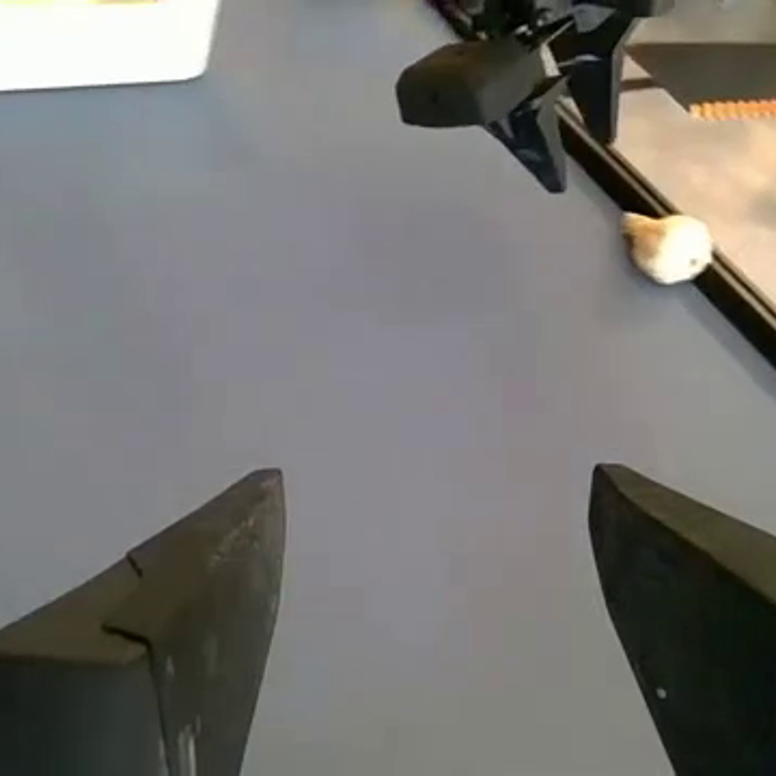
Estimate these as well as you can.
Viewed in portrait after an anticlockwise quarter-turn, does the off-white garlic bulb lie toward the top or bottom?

top

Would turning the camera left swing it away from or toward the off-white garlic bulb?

away from

